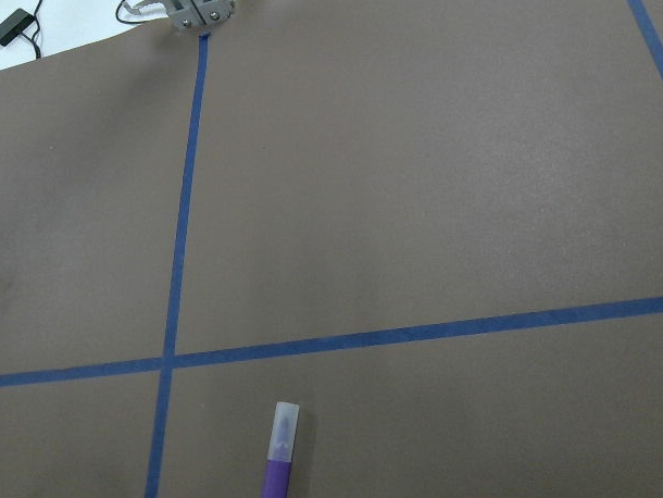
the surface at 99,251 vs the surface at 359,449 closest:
the surface at 359,449
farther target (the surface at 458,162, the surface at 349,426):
the surface at 458,162
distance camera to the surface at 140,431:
36 cm
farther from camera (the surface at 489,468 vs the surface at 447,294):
the surface at 447,294
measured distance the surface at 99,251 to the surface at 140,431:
17 cm
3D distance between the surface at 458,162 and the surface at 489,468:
22 cm
